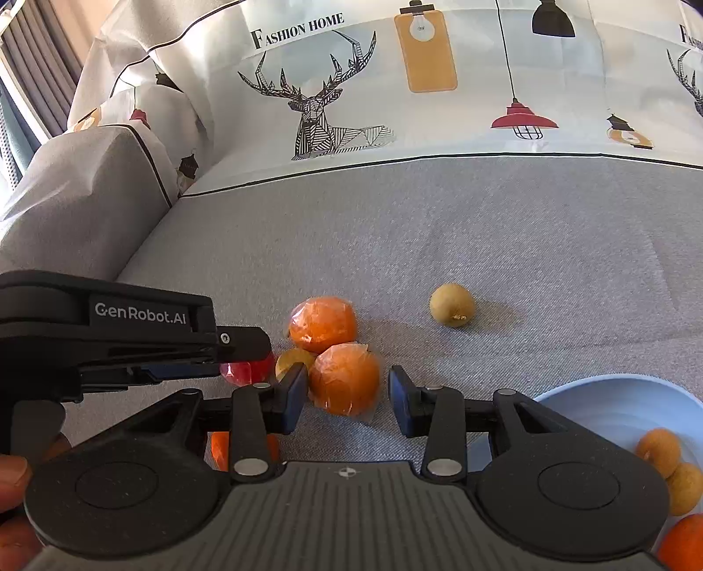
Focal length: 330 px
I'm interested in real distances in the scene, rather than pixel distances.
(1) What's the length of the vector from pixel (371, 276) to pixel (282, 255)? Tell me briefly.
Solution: Straight-line distance, pixel (371, 276) to pixel (282, 255): 8.3cm.
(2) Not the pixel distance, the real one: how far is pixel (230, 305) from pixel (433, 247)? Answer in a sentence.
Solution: A straight line from pixel (230, 305) to pixel (433, 247) would be 16.2cm long.
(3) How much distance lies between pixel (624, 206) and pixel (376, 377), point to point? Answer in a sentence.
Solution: distance from pixel (624, 206) to pixel (376, 377) is roughly 25.2cm
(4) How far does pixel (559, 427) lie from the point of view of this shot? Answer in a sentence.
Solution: Pixel (559, 427) sits 6.4cm from the camera.
